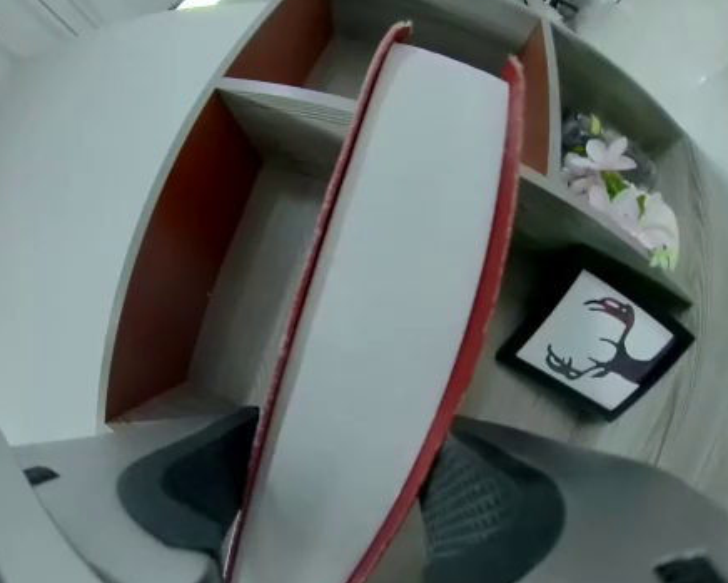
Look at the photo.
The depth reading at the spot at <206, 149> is 17.8 cm.
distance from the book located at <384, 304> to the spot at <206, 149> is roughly 22.3 cm
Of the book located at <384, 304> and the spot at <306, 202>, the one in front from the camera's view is the book located at <384, 304>.
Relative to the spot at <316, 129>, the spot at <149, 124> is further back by 9.1 cm.
